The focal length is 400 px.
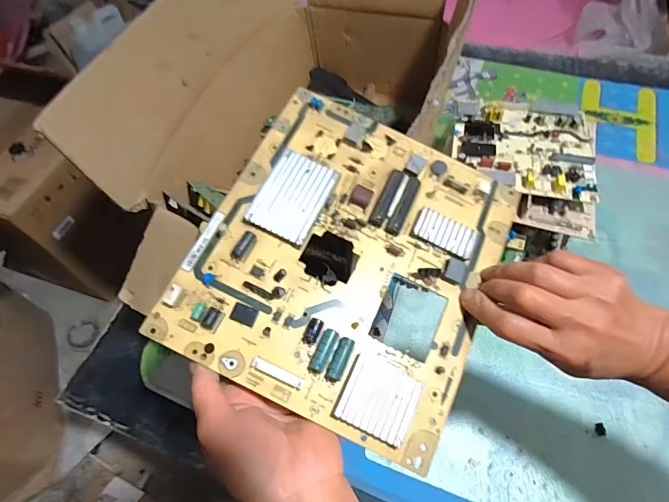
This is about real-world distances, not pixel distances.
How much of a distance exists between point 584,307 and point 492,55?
0.852 meters

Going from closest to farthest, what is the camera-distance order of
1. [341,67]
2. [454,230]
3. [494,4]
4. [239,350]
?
[239,350] → [454,230] → [341,67] → [494,4]

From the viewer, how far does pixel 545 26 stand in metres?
1.084

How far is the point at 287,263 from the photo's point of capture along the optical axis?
30.7 centimetres

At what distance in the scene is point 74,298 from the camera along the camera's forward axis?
3.457 ft

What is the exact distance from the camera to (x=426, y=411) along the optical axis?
0.284 meters

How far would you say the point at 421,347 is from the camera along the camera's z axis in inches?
11.79

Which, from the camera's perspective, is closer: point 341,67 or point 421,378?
point 421,378

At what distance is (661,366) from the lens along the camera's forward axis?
0.281 meters

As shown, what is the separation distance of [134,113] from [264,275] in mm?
355

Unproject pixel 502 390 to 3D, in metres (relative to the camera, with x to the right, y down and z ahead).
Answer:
(0.225, 0.186, 0.540)

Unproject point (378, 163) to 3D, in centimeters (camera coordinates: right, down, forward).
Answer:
(3.8, -7.5, 34.7)

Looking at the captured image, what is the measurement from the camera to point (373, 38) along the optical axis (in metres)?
0.754

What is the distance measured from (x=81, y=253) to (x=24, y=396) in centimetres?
28.7

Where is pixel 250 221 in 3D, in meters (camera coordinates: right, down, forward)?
(-0.064, -0.022, 0.307)

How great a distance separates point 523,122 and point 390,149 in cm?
33.3

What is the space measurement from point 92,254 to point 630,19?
50.82 inches

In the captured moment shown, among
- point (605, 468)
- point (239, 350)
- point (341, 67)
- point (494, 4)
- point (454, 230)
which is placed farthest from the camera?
point (494, 4)

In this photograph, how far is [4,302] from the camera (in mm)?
755

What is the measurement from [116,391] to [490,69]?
931mm

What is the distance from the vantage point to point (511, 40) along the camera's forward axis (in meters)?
1.134

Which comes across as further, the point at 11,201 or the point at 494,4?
the point at 494,4

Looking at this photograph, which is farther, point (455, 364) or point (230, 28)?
point (230, 28)
